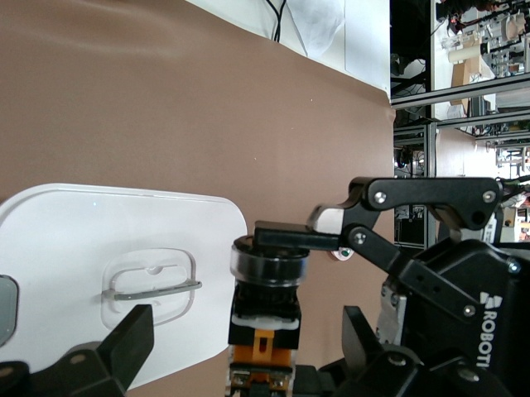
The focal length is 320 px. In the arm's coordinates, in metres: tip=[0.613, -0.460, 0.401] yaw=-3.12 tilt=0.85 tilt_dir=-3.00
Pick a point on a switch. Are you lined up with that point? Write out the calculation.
Switch: pixel (265, 323)
Going straight down, the gripper lands at: (247, 323)
Gap right in the image ≈ -0.006 m (as if seen from straight overhead; perspective puts the point's pixel right of the landing spot)
Gap up in the image ≈ 0.006 m
Image right, in the arm's axes = (cos(yaw), sin(yaw)) = (cos(-3.12), sin(-3.12)) = (-1.000, -0.022)
Image up, in the arm's axes = (-sin(yaw), cos(yaw)) = (0.022, -1.000)
Move = gap right * image right + gap up * image up = -0.006 * (-1.000, -0.022) + 0.006 * (0.022, -1.000) = (0.006, -0.006) m
New position = tip + move = (0.613, -0.460) + (0.006, -0.006) = (0.619, -0.466) m
Length of the move = sqrt(0.006^2 + (-0.006)^2) = 0.008 m
Lined up (within 0.02 m)? 0.008 < 0.02, so yes
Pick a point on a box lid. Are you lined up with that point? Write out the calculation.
Box lid: pixel (74, 247)
Going straight down, the gripper lands at: (247, 323)
Gap right in the image ≈ -0.003 m
Gap up in the image ≈ 0.018 m
Image right, in the arm's axes = (cos(yaw), sin(yaw)) = (cos(-3.12), sin(-3.12)) = (-1.000, -0.022)
Image up, in the arm's axes = (-sin(yaw), cos(yaw)) = (0.022, -1.000)
Move = gap right * image right + gap up * image up = -0.003 * (-1.000, -0.022) + 0.018 * (0.022, -1.000) = (0.003, -0.018) m
New position = tip + move = (0.613, -0.460) + (0.003, -0.018) = (0.616, -0.478) m
Length of the move = sqrt(0.003^2 + (-0.018)^2) = 0.018 m
Lined up (within 0.02 m)? 0.018 < 0.02, so yes
